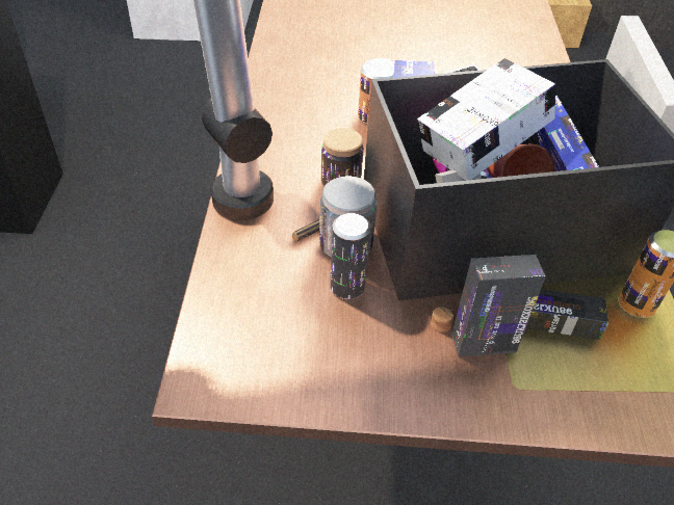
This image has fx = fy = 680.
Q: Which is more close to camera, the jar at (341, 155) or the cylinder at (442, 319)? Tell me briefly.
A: The cylinder is closer to the camera.
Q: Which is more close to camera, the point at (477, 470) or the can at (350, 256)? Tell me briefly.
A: The can at (350, 256) is closer to the camera.
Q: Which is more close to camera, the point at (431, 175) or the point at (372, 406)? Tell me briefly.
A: The point at (372, 406) is closer to the camera.
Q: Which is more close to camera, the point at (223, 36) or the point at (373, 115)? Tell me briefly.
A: The point at (223, 36) is closer to the camera.
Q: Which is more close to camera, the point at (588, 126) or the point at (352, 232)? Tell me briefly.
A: The point at (352, 232) is closer to the camera.
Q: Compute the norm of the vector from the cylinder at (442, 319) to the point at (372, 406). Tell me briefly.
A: Around 168 millimeters.
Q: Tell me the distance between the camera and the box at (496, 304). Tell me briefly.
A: About 881 millimeters.
